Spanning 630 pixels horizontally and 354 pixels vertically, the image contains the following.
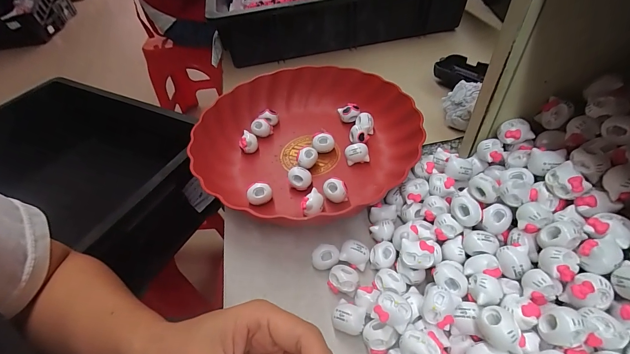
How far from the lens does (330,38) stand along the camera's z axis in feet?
1.726

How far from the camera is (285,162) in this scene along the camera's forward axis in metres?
0.364

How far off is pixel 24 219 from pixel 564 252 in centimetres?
41.0

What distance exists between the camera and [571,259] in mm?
204

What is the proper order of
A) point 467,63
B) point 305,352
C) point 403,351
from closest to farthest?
point 305,352
point 403,351
point 467,63

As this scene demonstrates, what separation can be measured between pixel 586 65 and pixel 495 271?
180 mm

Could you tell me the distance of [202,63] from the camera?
1.235 meters

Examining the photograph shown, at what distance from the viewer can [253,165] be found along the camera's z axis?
370 millimetres

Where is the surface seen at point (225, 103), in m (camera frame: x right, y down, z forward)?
(-0.110, -0.090, 0.378)

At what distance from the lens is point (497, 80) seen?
0.834 feet

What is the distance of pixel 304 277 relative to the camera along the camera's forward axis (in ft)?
0.904

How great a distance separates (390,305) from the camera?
217mm

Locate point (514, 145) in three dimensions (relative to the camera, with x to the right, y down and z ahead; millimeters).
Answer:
(183, -29, 283)

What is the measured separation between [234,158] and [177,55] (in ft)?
3.641

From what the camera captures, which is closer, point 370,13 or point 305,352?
point 305,352

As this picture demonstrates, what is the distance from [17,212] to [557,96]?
0.466 m

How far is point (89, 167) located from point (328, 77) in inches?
23.89

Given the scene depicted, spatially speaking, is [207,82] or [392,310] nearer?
[392,310]

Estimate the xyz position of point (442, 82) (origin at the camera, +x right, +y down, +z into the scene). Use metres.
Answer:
(0.192, -0.141, 0.464)

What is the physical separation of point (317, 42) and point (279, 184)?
1.061 feet

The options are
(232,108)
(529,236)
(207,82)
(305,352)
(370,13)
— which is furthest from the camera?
(207,82)

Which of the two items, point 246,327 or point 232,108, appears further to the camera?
point 232,108

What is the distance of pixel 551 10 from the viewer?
0.706ft
